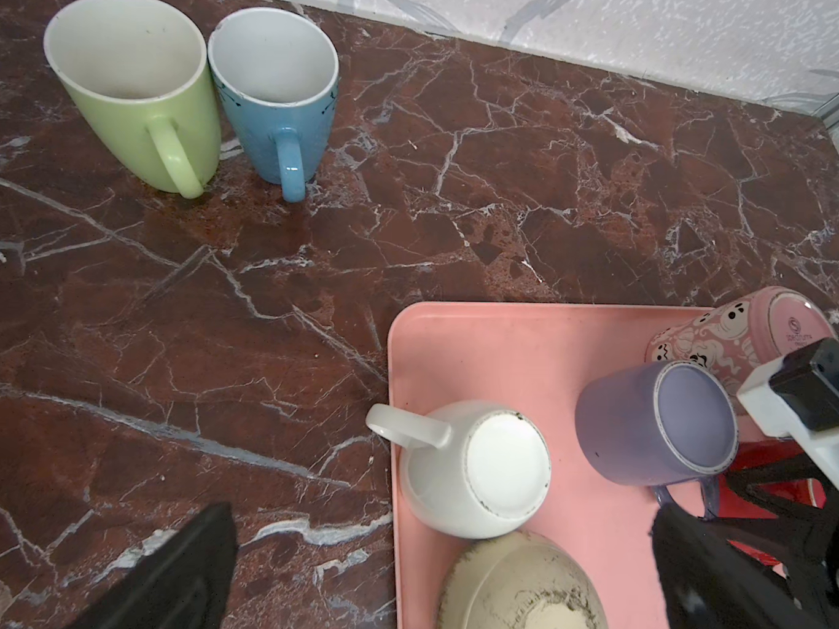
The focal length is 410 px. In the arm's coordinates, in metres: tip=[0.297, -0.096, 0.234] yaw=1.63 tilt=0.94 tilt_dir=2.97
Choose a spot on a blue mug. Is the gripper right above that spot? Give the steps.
Blue mug: pixel (273, 56)
Where the gripper would land: (354, 510)
Offset right in the image ≈ -0.096 m
Offset up in the image ≈ 0.292 m
Image right, in the arm's axes = (cos(yaw), sin(yaw)) = (cos(1.63), sin(1.63)) = (-0.059, 0.998)
Image up, in the arm's axes = (-sin(yaw), cos(yaw)) = (-0.998, -0.059)
Move = offset right * image right + offset up * image up = -0.096 * (-0.059, 0.998) + 0.292 * (-0.998, -0.059) = (-0.286, -0.113) m
Goal = tip + move = (0.297, -0.096) + (-0.286, -0.113) = (0.011, -0.209) m
Distance to move = sqrt((-0.286)^2 + (-0.113)^2) = 0.308 m
Lined up (within 0.02 m)? 0.308 >= 0.02, so no
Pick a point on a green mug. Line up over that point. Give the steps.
Green mug: pixel (125, 48)
Where the gripper would land: (354, 510)
Offset right in the image ≈ -0.186 m
Offset up in the image ≈ 0.266 m
Image right, in the arm's axes = (cos(yaw), sin(yaw)) = (cos(1.63), sin(1.63)) = (-0.059, 0.998)
Image up, in the arm's axes = (-sin(yaw), cos(yaw)) = (-0.998, -0.059)
Move = offset right * image right + offset up * image up = -0.186 * (-0.059, 0.998) + 0.266 * (-0.998, -0.059) = (-0.254, -0.201) m
Goal = tip + move = (0.297, -0.096) + (-0.254, -0.201) = (0.043, -0.297) m
Distance to move = sqrt((-0.254)^2 + (-0.201)^2) = 0.324 m
Lined up before the move (within 0.02 m)? 0.324 >= 0.02, so no
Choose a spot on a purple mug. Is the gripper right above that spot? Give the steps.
Purple mug: pixel (653, 414)
Where the gripper would land: (354, 510)
Offset right in the image ≈ 0.190 m
Offset up in the image ≈ 0.056 m
Image right, in the arm's axes = (cos(yaw), sin(yaw)) = (cos(1.63), sin(1.63)) = (-0.059, 0.998)
Image up, in the arm's axes = (-sin(yaw), cos(yaw)) = (-0.998, -0.059)
Move = offset right * image right + offset up * image up = 0.190 * (-0.059, 0.998) + 0.056 * (-0.998, -0.059) = (-0.067, 0.186) m
Goal = tip + move = (0.297, -0.096) + (-0.067, 0.186) = (0.230, 0.090) m
Distance to move = sqrt((-0.067)^2 + 0.186^2) = 0.198 m
Lined up (within 0.02 m)? 0.198 >= 0.02, so no
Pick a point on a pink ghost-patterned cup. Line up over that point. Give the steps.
Pink ghost-patterned cup: pixel (760, 327)
Where the gripper would land: (354, 510)
Offset right in the image ≈ 0.270 m
Offset up in the image ≈ 0.112 m
Image right, in the arm's axes = (cos(yaw), sin(yaw)) = (cos(1.63), sin(1.63)) = (-0.059, 0.998)
Image up, in the arm's axes = (-sin(yaw), cos(yaw)) = (-0.998, -0.059)
Move = offset right * image right + offset up * image up = 0.270 * (-0.059, 0.998) + 0.112 * (-0.998, -0.059) = (-0.128, 0.263) m
Goal = tip + move = (0.297, -0.096) + (-0.128, 0.263) = (0.169, 0.167) m
Distance to move = sqrt((-0.128)^2 + 0.263^2) = 0.292 m
Lined up before the move (within 0.02 m)? 0.292 >= 0.02, so no
